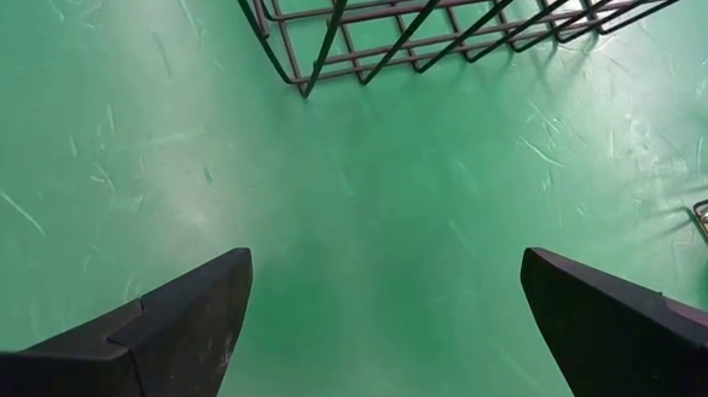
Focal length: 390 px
- What is the true 3D distance from the spot at pixel 393,228 to the spot at pixel 90,112?
Options: 20 centimeters | 12 centimeters
- 12 centimeters
- How much distance separates the camera from the spot at pixel 77,30?
Options: 63 centimeters | 39 centimeters | 24 centimeters | 15 centimeters
- 15 centimeters
- Which is at a greater distance from the camera, the spot at pixel 393,228 or the spot at pixel 203,287?
Options: the spot at pixel 203,287 | the spot at pixel 393,228
- the spot at pixel 393,228
- Where along the depth axis is the spot at pixel 644,97, counting from the camera?
Options: 2 centimeters | 19 centimeters | 10 centimeters | 5 centimeters
- 19 centimeters
- What's the distance to the spot at pixel 111,158 from the camera position?
Options: 21 centimeters | 14 centimeters | 30 centimeters
- 14 centimeters
- What's the range from the camera to the spot at pixel 90,112?
Options: 15 centimeters | 22 centimeters
- 15 centimeters
- Next, the distance between the spot at pixel 111,158 and the spot at pixel 292,204.
Options: 5 centimeters | 7 centimeters
- 7 centimeters
- Please report the distance between the lens and the spot at pixel 292,204.
Options: 15 centimeters | 31 centimeters
- 15 centimeters
